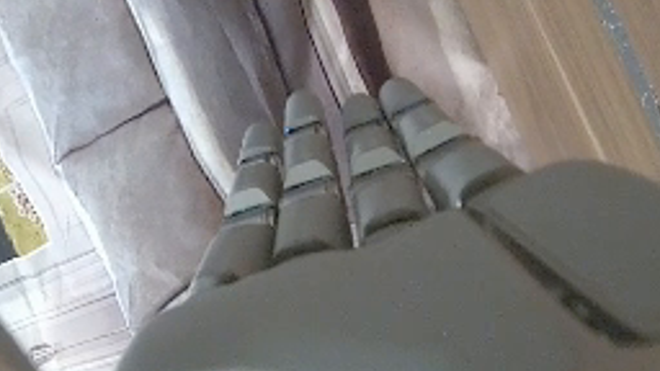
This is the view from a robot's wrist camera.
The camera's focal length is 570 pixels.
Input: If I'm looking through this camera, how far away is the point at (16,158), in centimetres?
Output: Looks like 58.9 cm.
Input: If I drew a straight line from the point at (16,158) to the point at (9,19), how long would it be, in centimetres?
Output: Roughly 14.0 cm in a straight line.
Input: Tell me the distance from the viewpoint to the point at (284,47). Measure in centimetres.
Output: The camera is 59.0 cm from the point at (284,47).
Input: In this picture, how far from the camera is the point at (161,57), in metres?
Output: I'd say 0.555 m.
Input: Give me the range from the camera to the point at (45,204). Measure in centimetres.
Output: Somewhere near 60.1 cm.
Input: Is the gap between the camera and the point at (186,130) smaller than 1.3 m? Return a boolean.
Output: True
